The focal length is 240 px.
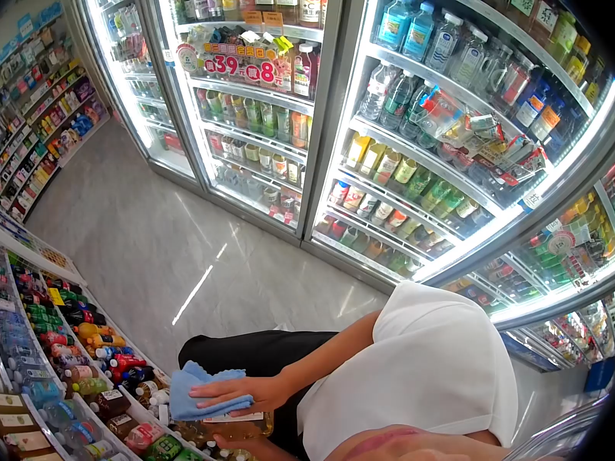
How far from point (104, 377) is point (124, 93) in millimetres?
1576

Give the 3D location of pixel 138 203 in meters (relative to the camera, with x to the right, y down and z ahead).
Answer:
(-1.243, -0.208, 1.413)

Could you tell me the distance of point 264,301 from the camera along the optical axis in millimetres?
1274

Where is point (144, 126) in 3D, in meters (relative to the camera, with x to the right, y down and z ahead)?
(-1.112, -0.734, 1.235)

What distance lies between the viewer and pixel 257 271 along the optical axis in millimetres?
1370

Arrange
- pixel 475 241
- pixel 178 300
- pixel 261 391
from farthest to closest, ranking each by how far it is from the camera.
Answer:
pixel 178 300 > pixel 475 241 > pixel 261 391

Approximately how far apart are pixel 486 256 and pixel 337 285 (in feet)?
2.886

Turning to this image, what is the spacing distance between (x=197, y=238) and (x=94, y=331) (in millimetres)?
872

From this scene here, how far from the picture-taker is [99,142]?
5.242 feet

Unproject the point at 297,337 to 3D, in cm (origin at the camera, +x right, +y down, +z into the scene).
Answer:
(-2.0, 27.0, 55.5)

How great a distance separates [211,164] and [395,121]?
1.045 metres

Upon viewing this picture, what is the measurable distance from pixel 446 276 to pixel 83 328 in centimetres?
182.2

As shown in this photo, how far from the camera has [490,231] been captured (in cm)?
66.3

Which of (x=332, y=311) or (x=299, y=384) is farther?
(x=332, y=311)

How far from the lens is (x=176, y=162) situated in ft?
5.111

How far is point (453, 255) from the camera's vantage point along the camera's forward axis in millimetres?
867

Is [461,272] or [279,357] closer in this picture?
[279,357]

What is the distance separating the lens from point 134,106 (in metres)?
1.086

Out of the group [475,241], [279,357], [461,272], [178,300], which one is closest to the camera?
[279,357]

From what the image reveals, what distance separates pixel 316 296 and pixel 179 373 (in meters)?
1.066

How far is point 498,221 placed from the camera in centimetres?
62.5

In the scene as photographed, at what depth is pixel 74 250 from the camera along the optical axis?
1.187m

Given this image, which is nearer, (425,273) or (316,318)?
(425,273)
